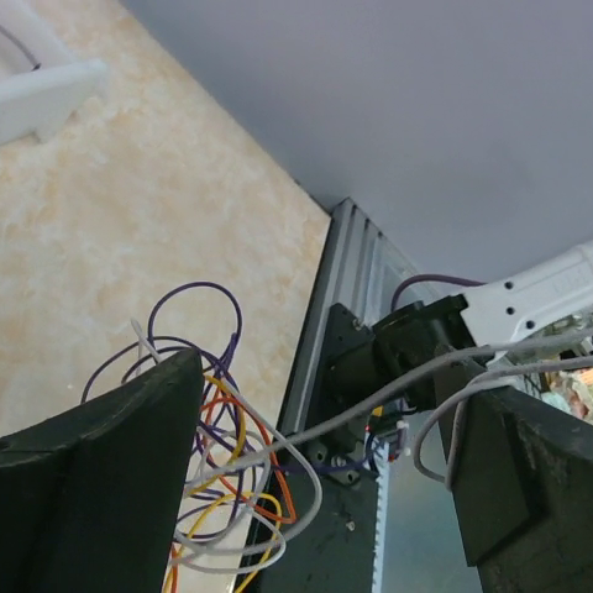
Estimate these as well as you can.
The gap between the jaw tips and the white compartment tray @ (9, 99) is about 25.1 cm.
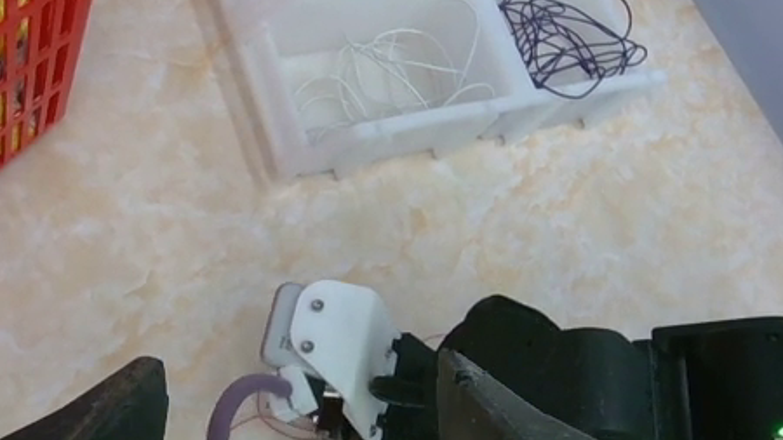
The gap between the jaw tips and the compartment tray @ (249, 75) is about 37.5 cm.
